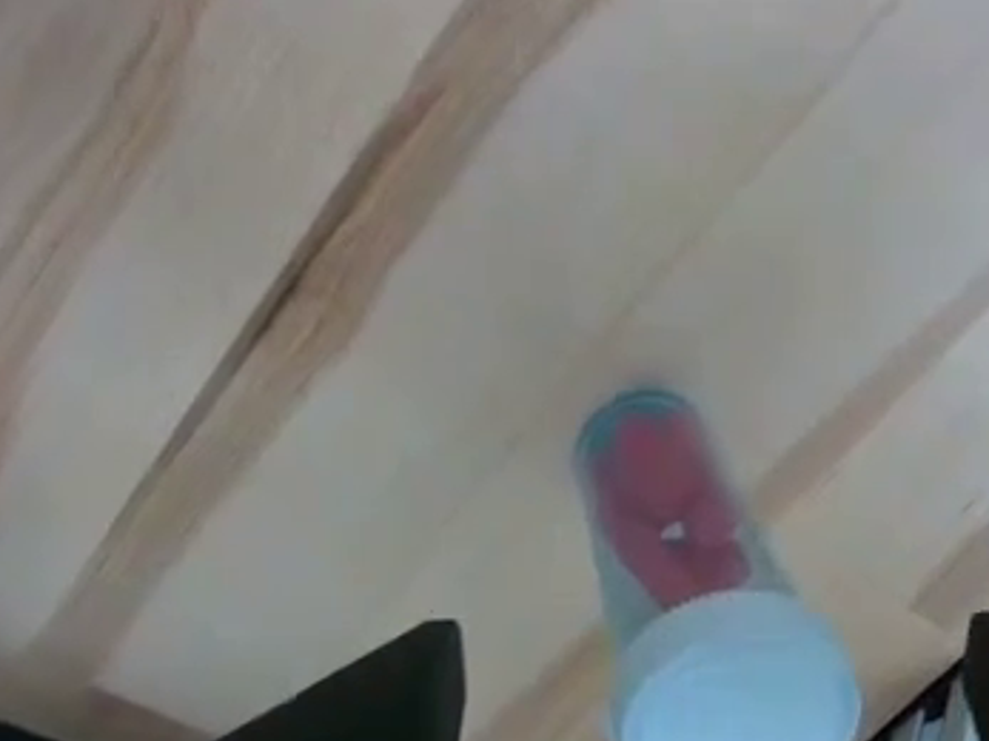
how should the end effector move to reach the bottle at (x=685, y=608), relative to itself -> Left: 0.1 inches, then up: 0.4 inches, then back: 0.3 inches
